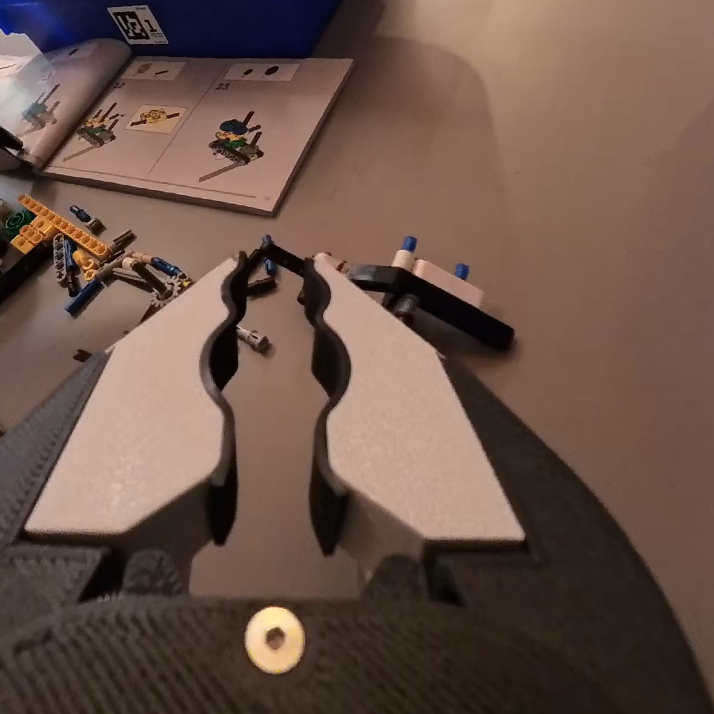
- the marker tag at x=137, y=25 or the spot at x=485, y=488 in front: The spot at x=485, y=488
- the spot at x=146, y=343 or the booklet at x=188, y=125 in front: The spot at x=146, y=343
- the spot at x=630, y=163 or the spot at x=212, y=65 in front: The spot at x=630, y=163
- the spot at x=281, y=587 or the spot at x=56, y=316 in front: The spot at x=281, y=587
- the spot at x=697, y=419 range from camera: 0.19 m
